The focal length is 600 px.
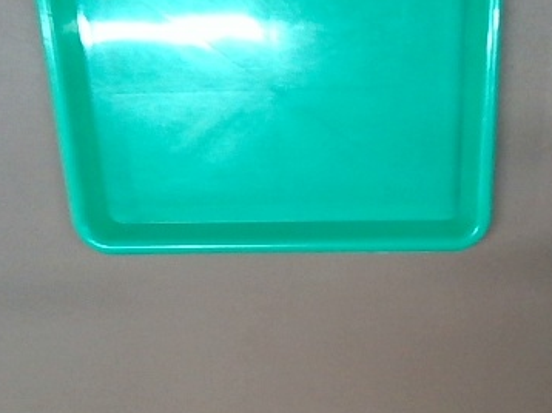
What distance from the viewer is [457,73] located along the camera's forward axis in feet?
1.517

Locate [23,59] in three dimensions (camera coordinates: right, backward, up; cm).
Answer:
(-19.4, -51.2, 11.3)

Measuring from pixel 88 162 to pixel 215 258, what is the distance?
0.126m

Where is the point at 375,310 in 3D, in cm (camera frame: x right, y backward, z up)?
(8.7, -51.4, -9.1)

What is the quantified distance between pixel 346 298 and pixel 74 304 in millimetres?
241

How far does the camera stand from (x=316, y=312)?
521 mm

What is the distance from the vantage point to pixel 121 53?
499mm

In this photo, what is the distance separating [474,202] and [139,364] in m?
0.332

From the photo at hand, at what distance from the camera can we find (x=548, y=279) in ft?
1.594

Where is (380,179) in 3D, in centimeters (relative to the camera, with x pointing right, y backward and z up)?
(8.6, -48.9, 2.2)

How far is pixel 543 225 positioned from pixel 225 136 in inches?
10.72

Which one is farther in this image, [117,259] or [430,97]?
[117,259]

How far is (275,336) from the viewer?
532 mm

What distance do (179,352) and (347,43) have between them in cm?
30.4

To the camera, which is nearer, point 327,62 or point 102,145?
point 327,62

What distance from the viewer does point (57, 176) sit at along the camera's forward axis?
52.8 cm

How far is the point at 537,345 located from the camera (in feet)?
1.637

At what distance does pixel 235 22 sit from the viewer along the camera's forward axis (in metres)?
0.481

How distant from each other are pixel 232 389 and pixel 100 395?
125 mm

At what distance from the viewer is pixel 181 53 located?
49.2 cm

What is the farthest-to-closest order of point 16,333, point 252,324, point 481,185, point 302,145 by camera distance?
point 16,333 > point 252,324 > point 302,145 > point 481,185

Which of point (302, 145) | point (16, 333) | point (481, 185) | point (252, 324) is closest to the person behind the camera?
point (481, 185)
